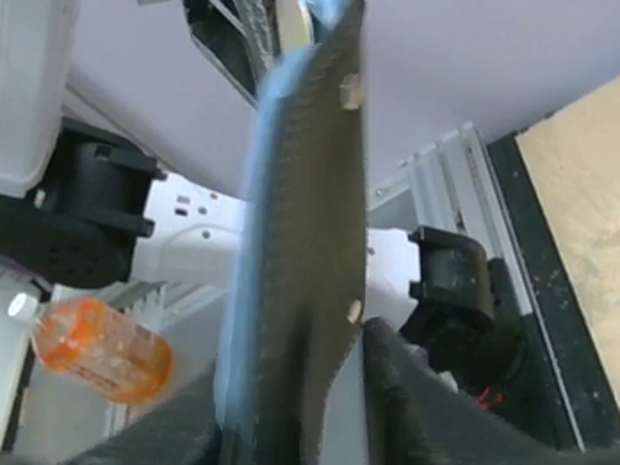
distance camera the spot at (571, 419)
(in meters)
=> 0.535 m
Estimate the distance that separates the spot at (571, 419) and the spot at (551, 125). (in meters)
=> 0.313 m
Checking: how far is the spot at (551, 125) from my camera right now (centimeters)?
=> 71.3 cm
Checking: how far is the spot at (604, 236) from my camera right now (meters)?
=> 0.601 m
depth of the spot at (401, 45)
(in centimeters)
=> 71.1 cm
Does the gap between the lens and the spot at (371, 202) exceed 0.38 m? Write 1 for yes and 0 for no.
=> 1
